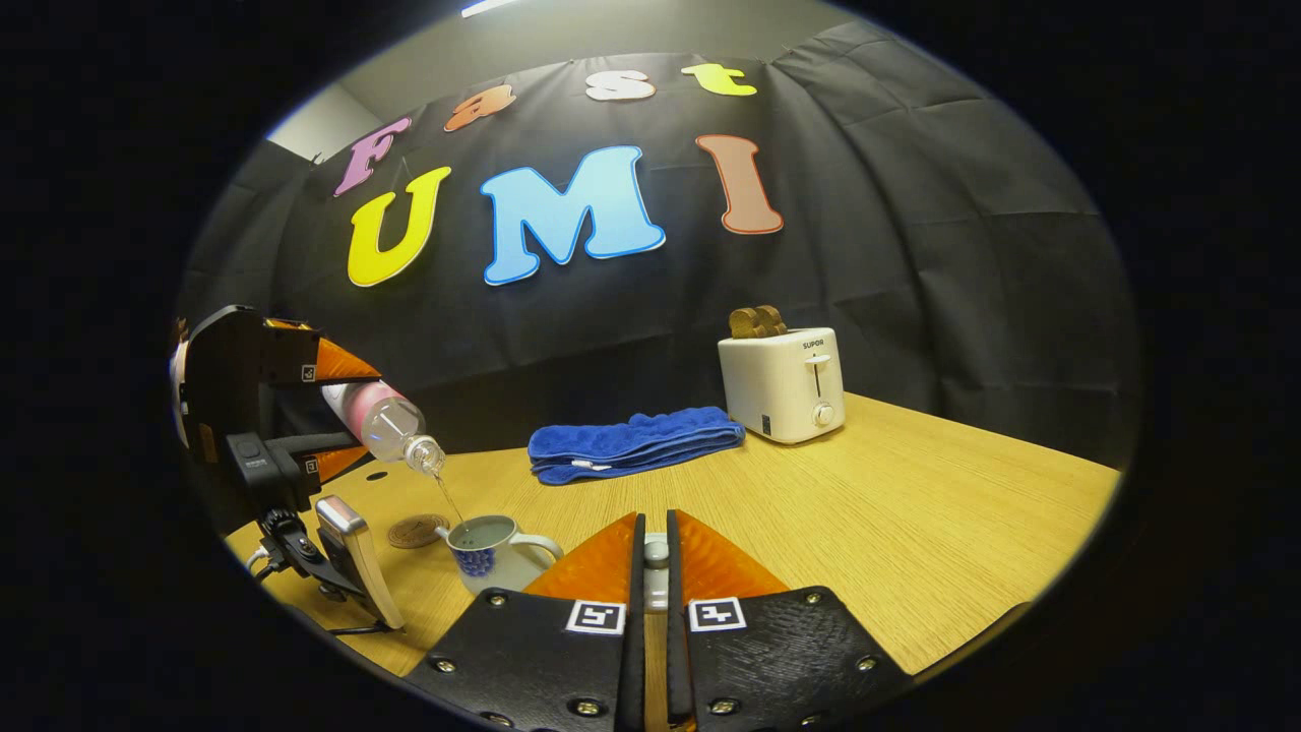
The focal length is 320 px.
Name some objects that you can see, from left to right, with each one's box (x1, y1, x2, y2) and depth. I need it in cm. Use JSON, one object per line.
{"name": "brown round coaster", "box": [387, 514, 449, 549], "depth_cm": 26.7}
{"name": "white blue mug", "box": [436, 515, 563, 595], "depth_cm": 15.9}
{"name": "blue letter", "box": [481, 145, 666, 286], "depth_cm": 59.5}
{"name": "blue towel", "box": [528, 407, 745, 485], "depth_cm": 46.8}
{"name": "orange letter", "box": [696, 134, 784, 235], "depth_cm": 62.4}
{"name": "white toaster", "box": [718, 327, 845, 443], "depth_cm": 39.5}

